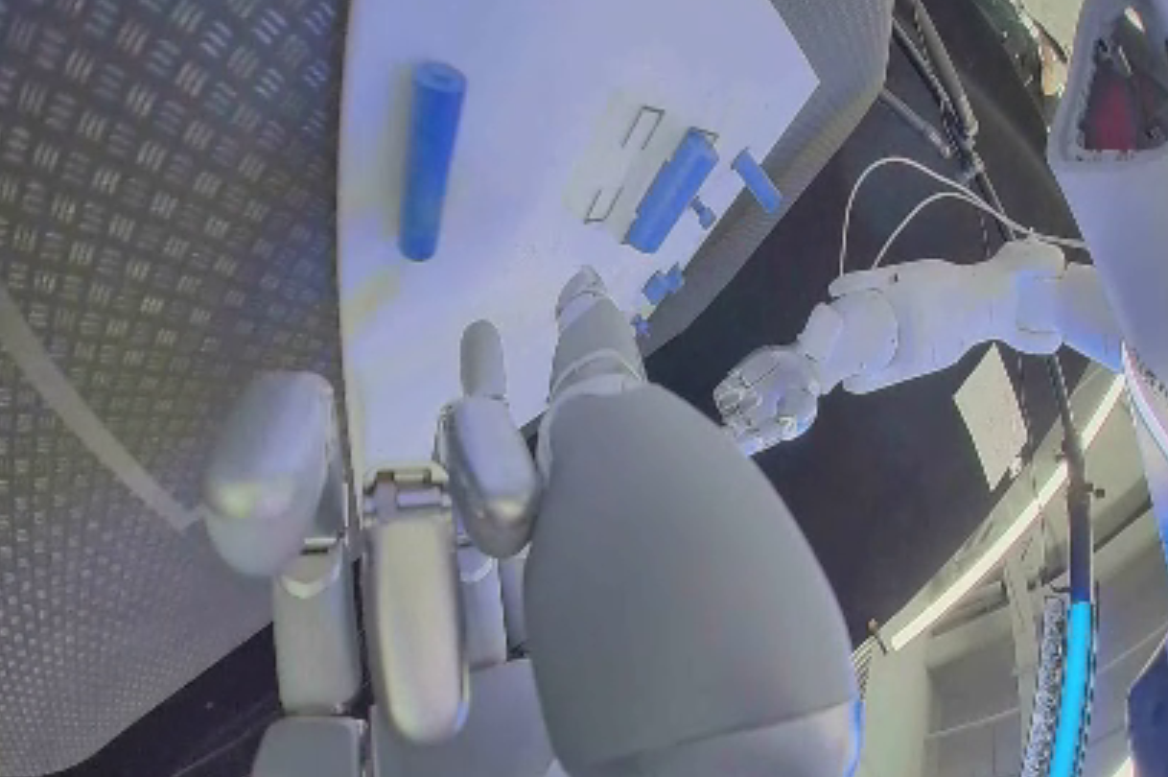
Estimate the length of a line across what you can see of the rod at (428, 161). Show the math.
True span ≈ 4.8 cm
Edge pixels: (416, 260), (441, 63)
Apparent span = √((441 − 416)² + (260 − 63)²) = 199 px
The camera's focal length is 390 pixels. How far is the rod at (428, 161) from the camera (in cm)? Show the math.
Distance from the camera = focal length × true span ÷ apparent span = 390 × 4.8 ÷ 199 = 9.4 cm
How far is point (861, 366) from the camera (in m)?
0.349
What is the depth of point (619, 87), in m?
0.137
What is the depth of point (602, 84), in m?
0.130
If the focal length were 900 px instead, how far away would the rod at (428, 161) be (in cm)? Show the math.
Distance from the camera = focal length × true span ÷ apparent span = 900 × 4.8 ÷ 199 = 21.7 cm
